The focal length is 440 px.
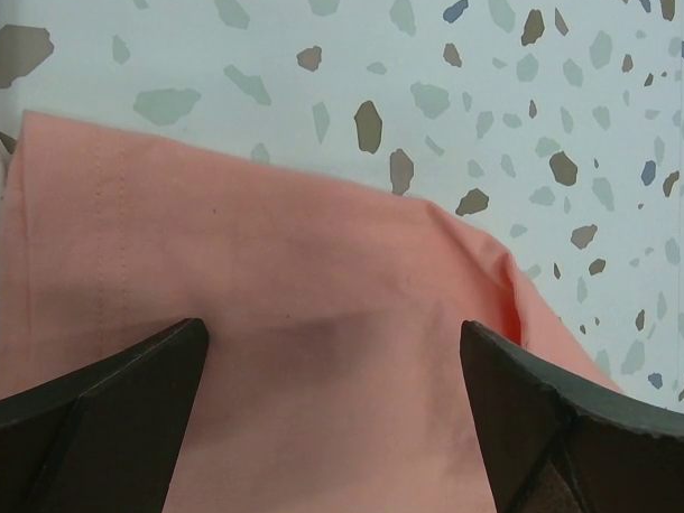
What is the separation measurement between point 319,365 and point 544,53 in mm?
184

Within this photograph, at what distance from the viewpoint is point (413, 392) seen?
18.7cm

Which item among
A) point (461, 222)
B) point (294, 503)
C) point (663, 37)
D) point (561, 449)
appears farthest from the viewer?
point (663, 37)

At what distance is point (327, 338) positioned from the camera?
0.555 feet

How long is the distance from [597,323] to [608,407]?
0.19 m

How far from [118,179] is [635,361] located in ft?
0.93

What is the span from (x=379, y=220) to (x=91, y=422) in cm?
12.0

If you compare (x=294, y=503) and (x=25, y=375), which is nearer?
(x=25, y=375)

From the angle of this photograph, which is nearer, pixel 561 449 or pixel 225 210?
pixel 561 449

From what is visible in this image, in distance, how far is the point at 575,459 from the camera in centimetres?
7.1

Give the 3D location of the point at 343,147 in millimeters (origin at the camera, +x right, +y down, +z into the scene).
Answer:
(1, -43, 172)

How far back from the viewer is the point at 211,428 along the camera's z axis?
0.15 m

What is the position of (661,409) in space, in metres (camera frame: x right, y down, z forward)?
(0.057, 0.027, 0.075)

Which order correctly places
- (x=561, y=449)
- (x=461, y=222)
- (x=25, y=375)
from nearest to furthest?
(x=561, y=449) < (x=25, y=375) < (x=461, y=222)

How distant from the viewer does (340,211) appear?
6.64 inches

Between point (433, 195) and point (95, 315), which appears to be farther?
point (433, 195)

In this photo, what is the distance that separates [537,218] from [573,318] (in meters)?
0.06

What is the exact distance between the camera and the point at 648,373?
0.845ft

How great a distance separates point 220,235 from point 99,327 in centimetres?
4.7

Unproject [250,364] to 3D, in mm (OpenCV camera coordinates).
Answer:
(-33, 39, 158)

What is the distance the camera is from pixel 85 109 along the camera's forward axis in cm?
13.8

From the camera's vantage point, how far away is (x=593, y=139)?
0.748 ft

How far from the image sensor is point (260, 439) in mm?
160
